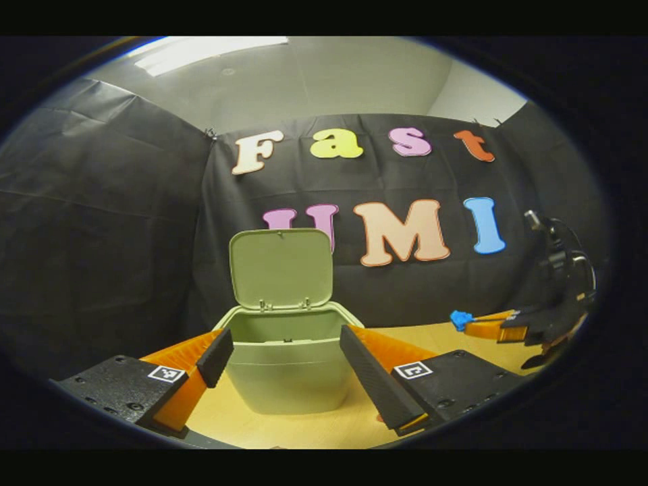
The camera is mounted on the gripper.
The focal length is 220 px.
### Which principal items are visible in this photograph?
Lidded bin, colourful letters, gripper fingers, robotic arm

### Which is farther away in this picture, the point at x=362, y=372 or the point at x=248, y=291?
The point at x=248, y=291.

### the depth at the green desktop bin located at x=285, y=368?
226 millimetres.

### Compare the point at x=264, y=100 with the point at x=355, y=266: which one is closer to the camera?
The point at x=355, y=266.

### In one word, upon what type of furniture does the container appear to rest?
Table

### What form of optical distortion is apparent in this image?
Wide-angle fisheye distortion

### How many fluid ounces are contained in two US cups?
16 fluid ounces

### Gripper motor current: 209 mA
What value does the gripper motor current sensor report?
The gripper motor current sensor reports 209 mA.

### Relative to the camera, is the point at x=306, y=254 farther off than the point at x=159, y=315? True or false?
False.

